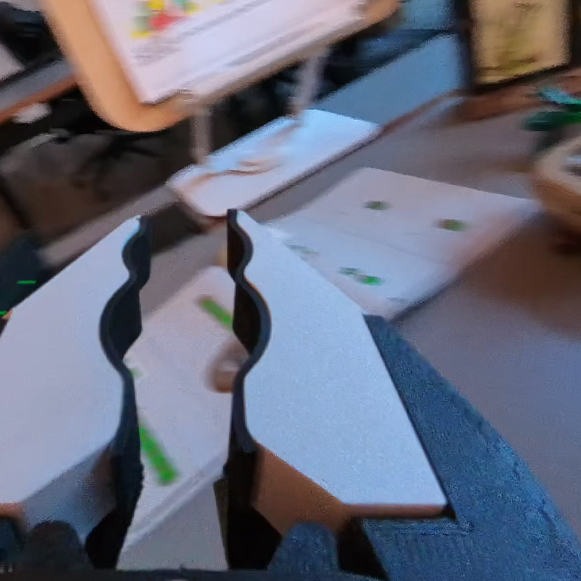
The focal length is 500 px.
From the look of it, pixel (x=100, y=377) is 0.078m from the camera.
From the look of it, pixel (x=567, y=118) is 0.441m from the camera.
From the look of it, pixel (x=454, y=356) is 0.331m from the camera.
From the look of it, pixel (x=2, y=420) is 0.069m from the camera.
From the look of it, pixel (x=34, y=439) is 0.067m from the camera.
From the look of it, pixel (x=385, y=136) is 0.584m from the camera.
